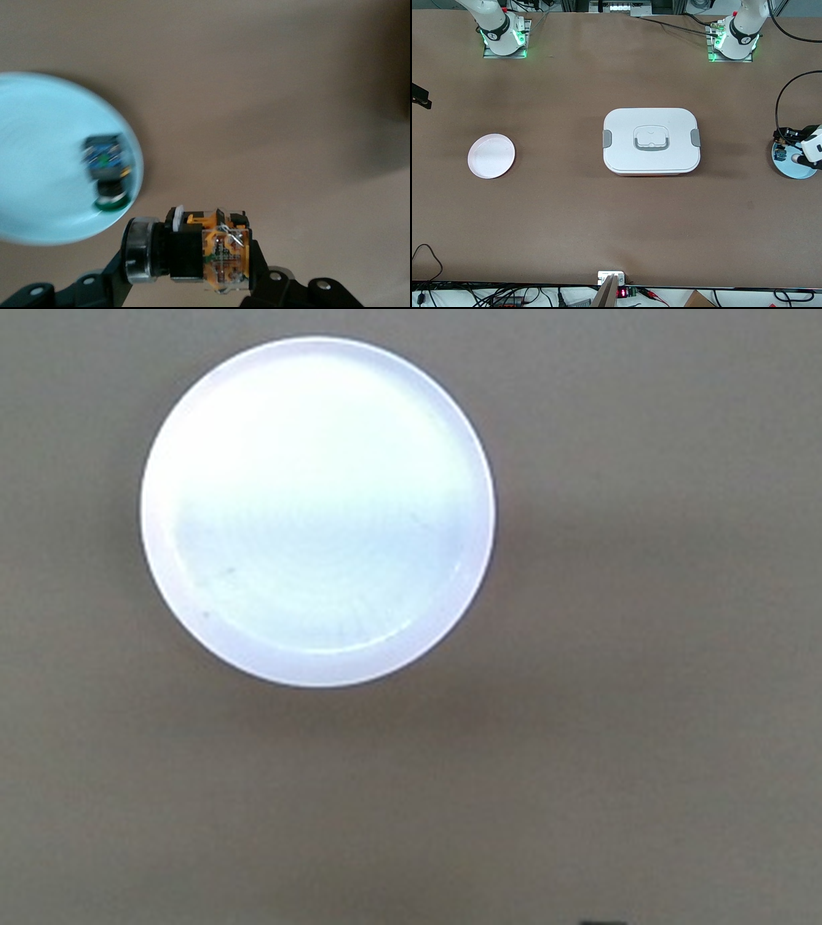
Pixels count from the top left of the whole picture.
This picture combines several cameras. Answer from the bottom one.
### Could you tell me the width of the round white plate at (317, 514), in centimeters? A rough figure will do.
19cm.

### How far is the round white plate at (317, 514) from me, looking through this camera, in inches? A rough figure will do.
22in.

